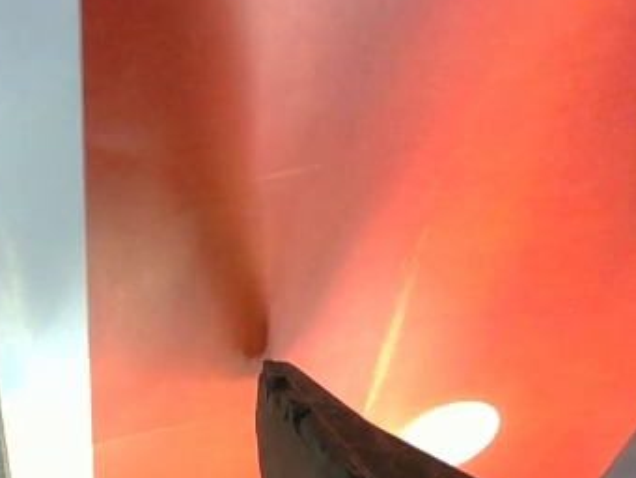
Input: I want to know how far the point at column 405, row 0 is from the camera. Report lengths in cm. Leave out the unit.
Output: 11.6
Input: Which is the far one, the point at column 345, row 314 or the point at column 284, row 77?
Output: point at column 345, row 314
Input: Order the point at column 476, row 372 and the point at column 183, row 238 by distance to the camera: which is closest?
Output: point at column 183, row 238
